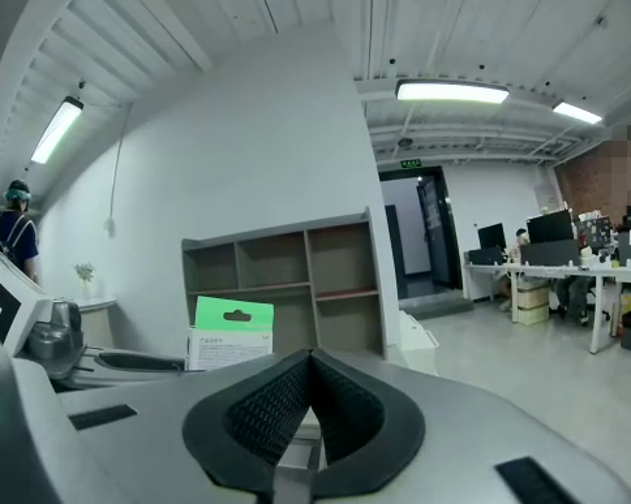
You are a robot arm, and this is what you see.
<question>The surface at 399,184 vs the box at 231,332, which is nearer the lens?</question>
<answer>It's the box at 231,332.</answer>
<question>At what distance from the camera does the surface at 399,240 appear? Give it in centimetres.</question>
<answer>It's 361.5 centimetres away.</answer>
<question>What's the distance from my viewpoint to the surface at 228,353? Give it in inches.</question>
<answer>That's 5.7 inches.</answer>
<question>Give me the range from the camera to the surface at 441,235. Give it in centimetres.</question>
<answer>Somewhere near 322.8 centimetres.</answer>
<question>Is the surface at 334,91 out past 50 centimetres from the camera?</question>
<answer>Yes.</answer>
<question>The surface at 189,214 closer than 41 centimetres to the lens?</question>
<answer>No.</answer>
